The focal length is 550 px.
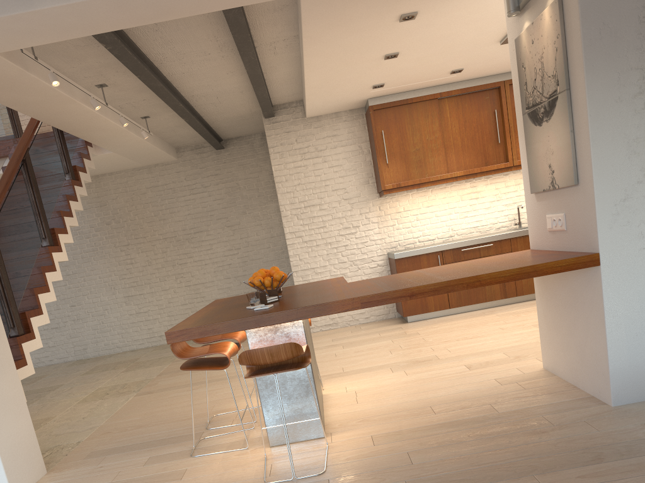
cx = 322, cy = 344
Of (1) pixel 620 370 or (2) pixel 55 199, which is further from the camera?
(2) pixel 55 199

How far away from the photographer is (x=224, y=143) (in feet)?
28.4

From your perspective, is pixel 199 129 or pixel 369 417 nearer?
pixel 369 417

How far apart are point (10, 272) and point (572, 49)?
460 cm

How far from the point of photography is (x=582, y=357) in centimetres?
353

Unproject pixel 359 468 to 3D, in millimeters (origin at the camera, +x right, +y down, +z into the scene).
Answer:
(205, 695, 3058)

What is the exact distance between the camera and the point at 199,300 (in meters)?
9.11

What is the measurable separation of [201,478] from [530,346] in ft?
10.3

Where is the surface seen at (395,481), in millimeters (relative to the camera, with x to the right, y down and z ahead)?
(374, 709, 2824)

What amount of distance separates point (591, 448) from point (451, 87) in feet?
17.6

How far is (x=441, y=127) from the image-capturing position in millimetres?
6827

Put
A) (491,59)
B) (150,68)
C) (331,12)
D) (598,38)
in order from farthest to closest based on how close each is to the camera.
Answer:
(491,59) → (150,68) → (331,12) → (598,38)

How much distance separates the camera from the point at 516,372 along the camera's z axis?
4.24m

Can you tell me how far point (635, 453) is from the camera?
2.66 m

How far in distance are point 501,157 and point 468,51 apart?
5.71ft

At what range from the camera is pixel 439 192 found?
7349 millimetres

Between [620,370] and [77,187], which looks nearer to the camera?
[620,370]

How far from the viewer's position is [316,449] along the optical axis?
3444 mm

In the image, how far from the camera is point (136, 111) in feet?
20.5

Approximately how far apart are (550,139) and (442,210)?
407 centimetres

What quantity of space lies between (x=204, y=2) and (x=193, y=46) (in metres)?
1.56

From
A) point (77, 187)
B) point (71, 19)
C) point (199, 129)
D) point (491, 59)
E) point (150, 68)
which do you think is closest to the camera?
point (71, 19)

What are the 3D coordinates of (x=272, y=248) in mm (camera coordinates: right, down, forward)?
(-819, -1555, 8978)
